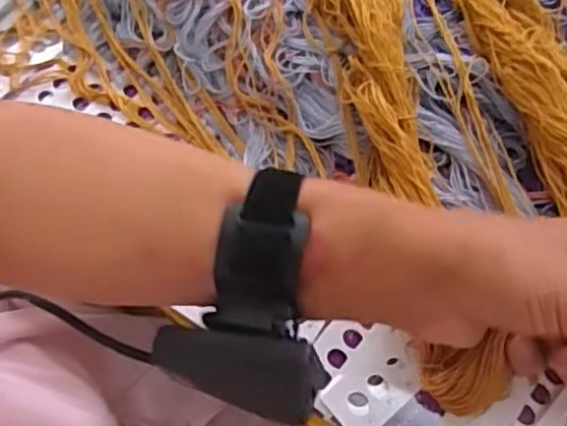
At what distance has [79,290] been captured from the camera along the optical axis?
30.6 cm

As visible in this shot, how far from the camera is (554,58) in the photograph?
37.2 centimetres

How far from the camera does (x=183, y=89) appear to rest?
433 mm

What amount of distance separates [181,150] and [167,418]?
21.3cm

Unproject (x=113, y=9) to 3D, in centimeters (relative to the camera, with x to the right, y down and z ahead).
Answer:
(-11.6, -14.1, 46.6)

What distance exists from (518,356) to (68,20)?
386mm

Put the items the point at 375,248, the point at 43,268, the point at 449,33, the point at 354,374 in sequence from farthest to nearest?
the point at 449,33
the point at 354,374
the point at 43,268
the point at 375,248

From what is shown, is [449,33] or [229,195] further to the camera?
[449,33]

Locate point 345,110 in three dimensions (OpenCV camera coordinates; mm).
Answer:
(38, -62, 395)

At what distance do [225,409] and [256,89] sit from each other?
20.4cm

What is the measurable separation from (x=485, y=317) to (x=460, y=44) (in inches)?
7.97

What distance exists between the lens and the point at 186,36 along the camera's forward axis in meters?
0.43

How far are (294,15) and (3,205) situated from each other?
0.23 metres

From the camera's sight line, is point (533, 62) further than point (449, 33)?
No

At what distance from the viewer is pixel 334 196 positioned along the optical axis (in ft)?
0.92

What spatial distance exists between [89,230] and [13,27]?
0.28m

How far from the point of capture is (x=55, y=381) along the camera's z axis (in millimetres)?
411

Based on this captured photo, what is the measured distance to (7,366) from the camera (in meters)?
0.42

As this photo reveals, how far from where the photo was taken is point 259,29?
16.52 inches

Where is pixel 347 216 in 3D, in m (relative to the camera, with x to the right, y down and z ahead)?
(0.027, 0.001, 0.273)

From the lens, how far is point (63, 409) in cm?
38.5

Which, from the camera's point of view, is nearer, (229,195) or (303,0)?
(229,195)

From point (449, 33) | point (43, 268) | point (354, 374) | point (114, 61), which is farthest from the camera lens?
point (114, 61)
